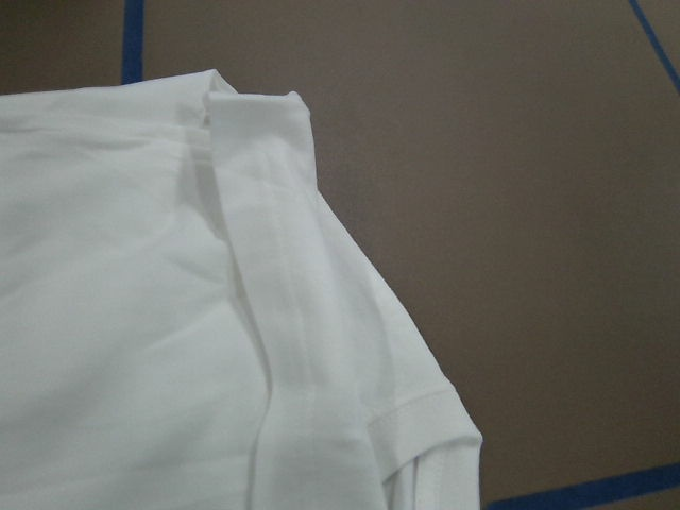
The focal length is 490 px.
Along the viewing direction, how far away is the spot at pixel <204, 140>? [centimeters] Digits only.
24.6
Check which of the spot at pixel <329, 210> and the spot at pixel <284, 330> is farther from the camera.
spot at pixel <329, 210>
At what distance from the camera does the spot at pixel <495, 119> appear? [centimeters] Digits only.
31.3
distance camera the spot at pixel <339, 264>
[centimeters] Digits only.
23.0
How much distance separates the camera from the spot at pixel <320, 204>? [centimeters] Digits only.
24.4
